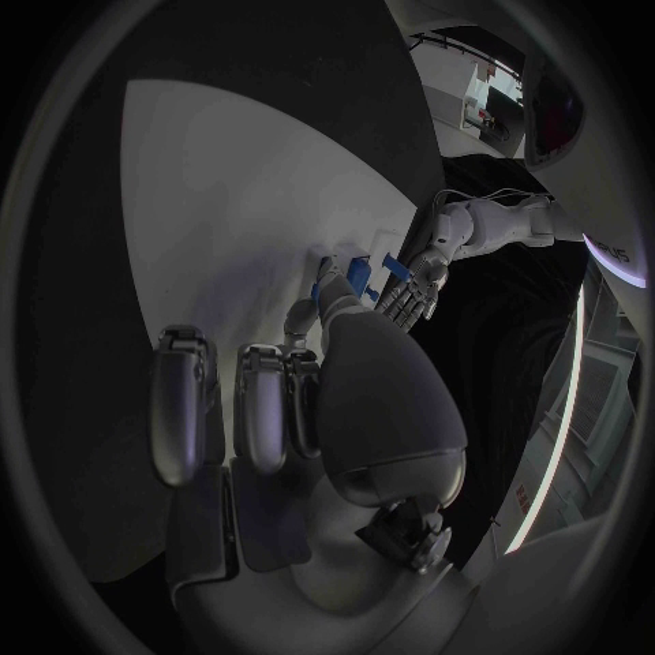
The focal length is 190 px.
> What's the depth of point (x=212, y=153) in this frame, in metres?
0.060 metres
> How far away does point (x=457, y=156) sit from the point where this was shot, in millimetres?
938 millimetres
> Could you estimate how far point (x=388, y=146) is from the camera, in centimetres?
15.3 centimetres
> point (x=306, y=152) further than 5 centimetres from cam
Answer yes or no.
yes
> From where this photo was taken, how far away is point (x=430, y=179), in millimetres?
312 millimetres
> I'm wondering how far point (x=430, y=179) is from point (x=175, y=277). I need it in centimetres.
45.6 centimetres
